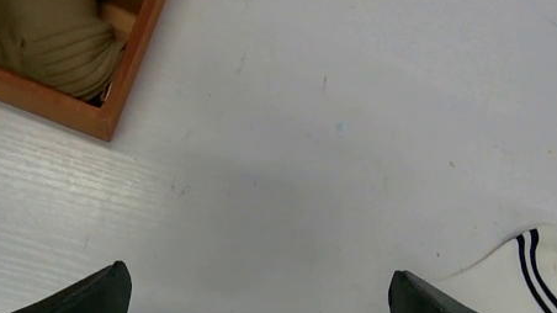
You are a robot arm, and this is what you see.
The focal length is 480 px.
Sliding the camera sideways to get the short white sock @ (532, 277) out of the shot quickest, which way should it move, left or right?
Left.

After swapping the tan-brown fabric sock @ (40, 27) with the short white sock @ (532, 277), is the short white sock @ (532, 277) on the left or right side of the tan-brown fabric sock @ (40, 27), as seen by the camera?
Left.

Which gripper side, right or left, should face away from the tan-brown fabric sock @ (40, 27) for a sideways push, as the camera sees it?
Right.

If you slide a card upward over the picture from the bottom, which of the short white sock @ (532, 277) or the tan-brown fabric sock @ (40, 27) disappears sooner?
The short white sock.

